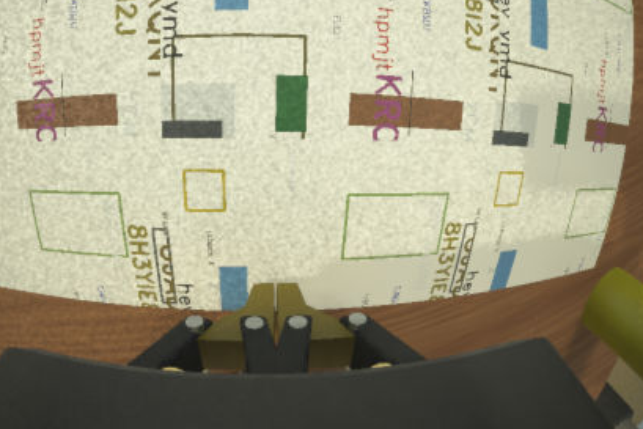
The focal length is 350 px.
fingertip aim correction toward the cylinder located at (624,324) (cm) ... 16.6 to the right / 2.9 down
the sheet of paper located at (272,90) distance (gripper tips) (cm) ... 6.2
